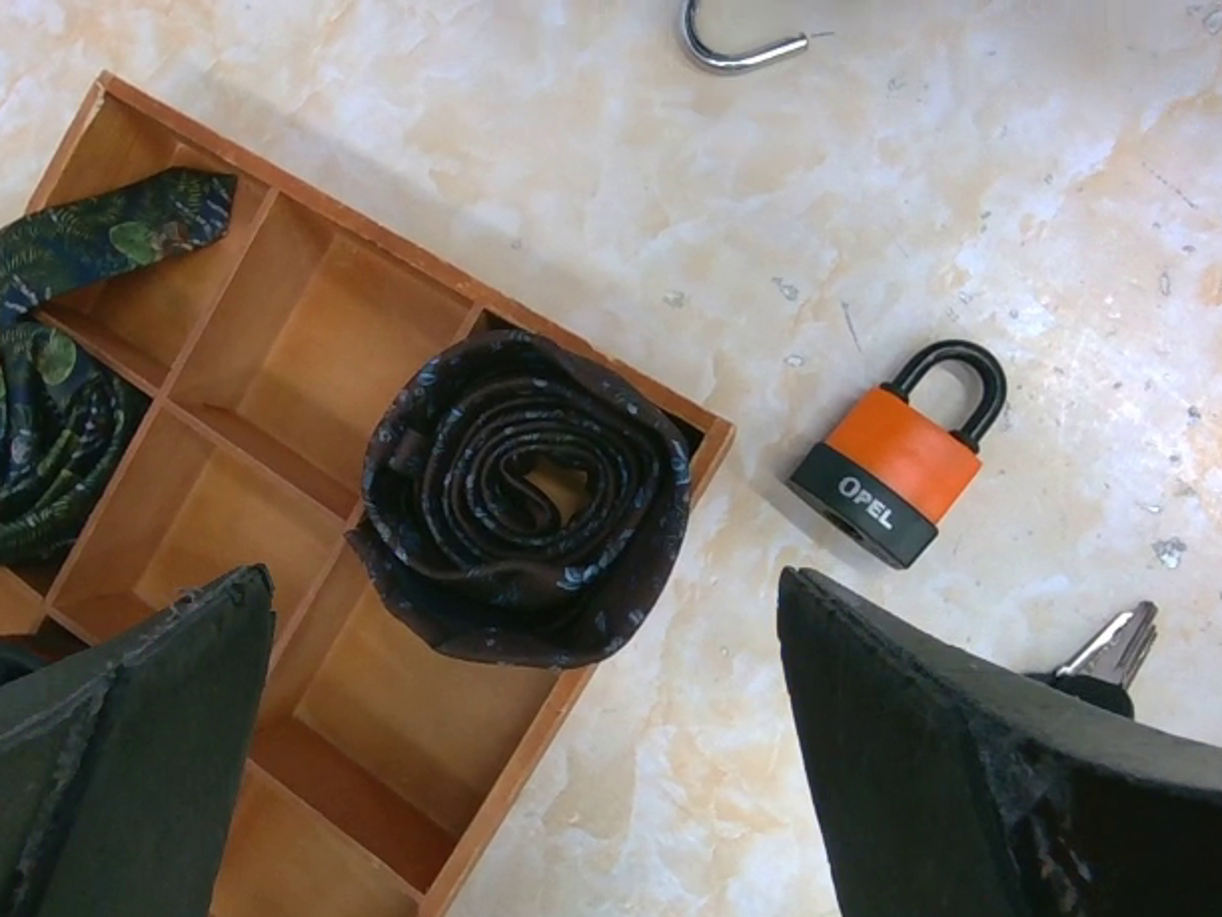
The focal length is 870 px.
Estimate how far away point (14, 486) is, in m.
0.29
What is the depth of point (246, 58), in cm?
35.2
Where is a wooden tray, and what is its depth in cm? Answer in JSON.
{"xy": [270, 334], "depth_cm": 33.1}
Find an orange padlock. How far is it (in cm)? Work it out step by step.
Position in the image: (881, 478)
Opposite edges: (863, 397), (967, 484)
Size in pixels = √((967 − 863)² + (484 − 397)²) = 136 px
True size ≈ 4.1 cm
Depth = focal length × true size ÷ size in pixels = 870 × 4.1 ÷ 136 = 26.2 cm
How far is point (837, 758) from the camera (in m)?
0.12
